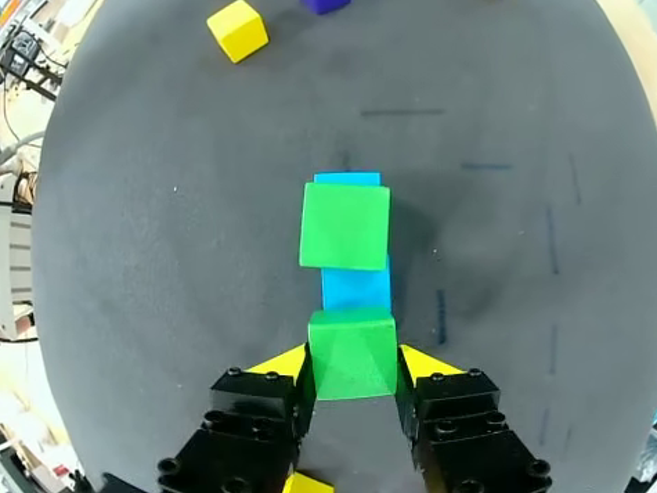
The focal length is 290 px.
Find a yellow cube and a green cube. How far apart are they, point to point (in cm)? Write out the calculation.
Yellow cube: pixel (238, 27), depth ≈ 13.4 cm
Green cube: pixel (343, 216), depth ≈ 10.1 cm
Offset in the image plane ≈ 14.6 cm
Depth offset = 13.4 − 10.1 = 3.3 cm
Total distance = √(offset in the image plane² + depth offset²) = √(14.6² + 3.3²) = 15.0 cm
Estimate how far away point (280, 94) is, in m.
0.16
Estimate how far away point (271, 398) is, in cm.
6.9
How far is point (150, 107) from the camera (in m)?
0.16
